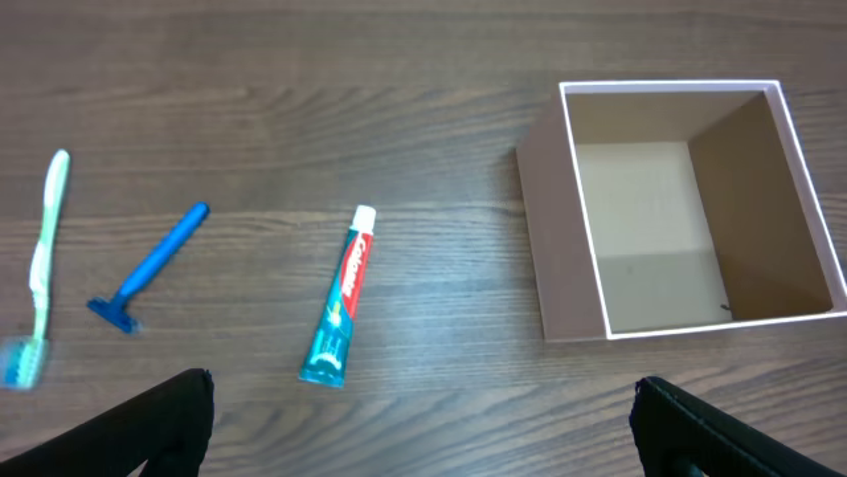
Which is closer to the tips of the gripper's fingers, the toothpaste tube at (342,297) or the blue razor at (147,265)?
The toothpaste tube.
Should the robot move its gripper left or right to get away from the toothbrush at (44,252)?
Right.
